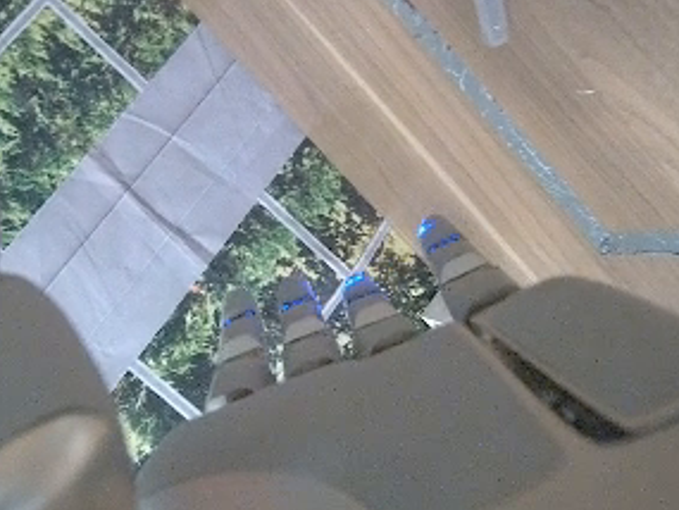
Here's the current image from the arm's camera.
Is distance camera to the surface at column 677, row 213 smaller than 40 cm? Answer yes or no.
Yes
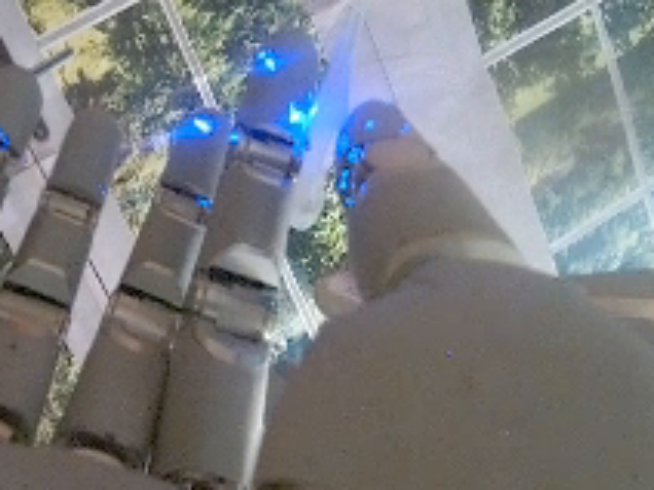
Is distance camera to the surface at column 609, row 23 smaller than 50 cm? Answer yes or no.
No
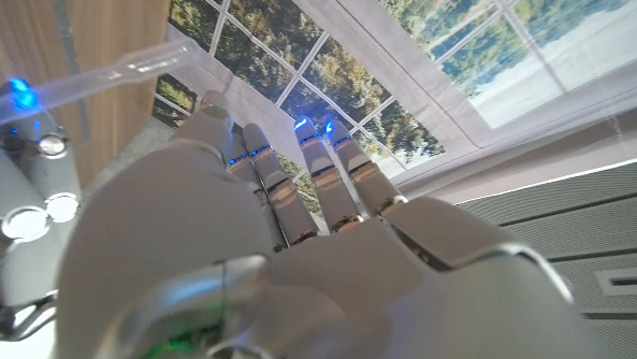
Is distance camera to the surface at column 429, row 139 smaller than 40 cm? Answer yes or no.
No
